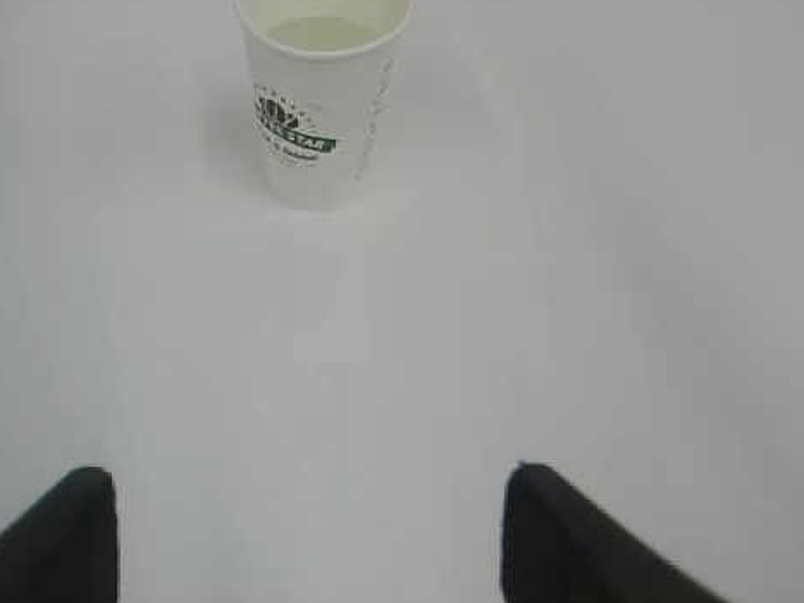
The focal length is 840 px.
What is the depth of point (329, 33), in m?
0.45
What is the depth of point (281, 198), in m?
0.47
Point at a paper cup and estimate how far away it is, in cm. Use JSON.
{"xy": [322, 11], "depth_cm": 45.4}
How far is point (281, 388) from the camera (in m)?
0.40
